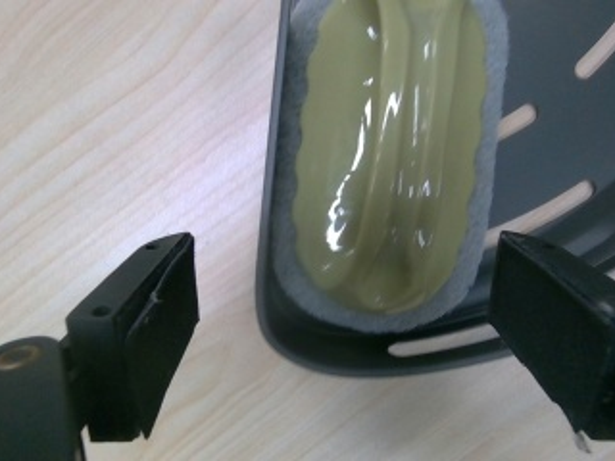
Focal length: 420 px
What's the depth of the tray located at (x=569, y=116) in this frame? The scene depth at the tray located at (x=569, y=116) is 172 millimeters.
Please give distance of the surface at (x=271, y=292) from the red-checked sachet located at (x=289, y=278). I don't see the red-checked sachet anywhere in the frame.
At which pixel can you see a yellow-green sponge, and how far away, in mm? (x=391, y=152), 133 millimeters
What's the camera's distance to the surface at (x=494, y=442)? The distance from the camera to the surface at (x=494, y=442) is 189 millimeters.
